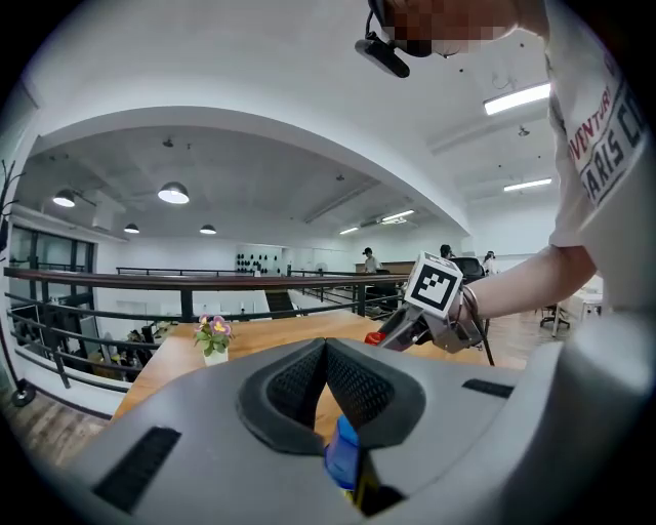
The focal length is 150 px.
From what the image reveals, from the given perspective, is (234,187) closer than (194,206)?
Yes

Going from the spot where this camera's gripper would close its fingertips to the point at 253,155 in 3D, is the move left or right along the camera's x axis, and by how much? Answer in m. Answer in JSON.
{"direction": "left", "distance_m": 1.385}

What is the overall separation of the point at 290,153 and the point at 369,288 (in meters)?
3.06

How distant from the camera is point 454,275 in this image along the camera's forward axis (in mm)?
171

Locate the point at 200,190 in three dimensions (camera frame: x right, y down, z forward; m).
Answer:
(-3.327, -1.980, 3.251)

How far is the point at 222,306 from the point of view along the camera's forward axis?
4.67 metres

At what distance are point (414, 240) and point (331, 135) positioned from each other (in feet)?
15.54

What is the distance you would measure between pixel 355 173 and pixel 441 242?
341.5cm

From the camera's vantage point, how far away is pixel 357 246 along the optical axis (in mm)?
5483

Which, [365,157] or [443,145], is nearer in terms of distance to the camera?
[365,157]

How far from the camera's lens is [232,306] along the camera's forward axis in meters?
4.80

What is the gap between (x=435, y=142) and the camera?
6.945 ft

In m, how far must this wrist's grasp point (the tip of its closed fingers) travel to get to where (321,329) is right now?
0.65

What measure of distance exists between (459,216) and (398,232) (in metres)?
2.27

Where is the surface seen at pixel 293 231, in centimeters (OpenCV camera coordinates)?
(-111.8, -117.3, 538.0)

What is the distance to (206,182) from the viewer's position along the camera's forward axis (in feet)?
9.85

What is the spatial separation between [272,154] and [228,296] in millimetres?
4659

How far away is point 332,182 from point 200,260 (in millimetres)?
4875

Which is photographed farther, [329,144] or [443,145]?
[443,145]

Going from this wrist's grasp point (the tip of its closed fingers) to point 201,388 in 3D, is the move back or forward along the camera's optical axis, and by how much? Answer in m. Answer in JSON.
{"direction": "back", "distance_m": 0.068}

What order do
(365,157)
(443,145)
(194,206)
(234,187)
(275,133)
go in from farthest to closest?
1. (194,206)
2. (234,187)
3. (443,145)
4. (365,157)
5. (275,133)

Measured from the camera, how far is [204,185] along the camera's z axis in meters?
3.10

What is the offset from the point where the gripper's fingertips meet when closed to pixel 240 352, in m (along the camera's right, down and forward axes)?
(-0.291, 0.241, 0.331)

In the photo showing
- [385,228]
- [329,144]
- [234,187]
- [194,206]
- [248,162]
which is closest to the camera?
[329,144]

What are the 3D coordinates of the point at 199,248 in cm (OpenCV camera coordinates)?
(-423.5, -52.6, 438.5)

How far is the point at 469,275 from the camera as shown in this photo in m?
1.02

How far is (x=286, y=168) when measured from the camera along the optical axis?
2972 millimetres
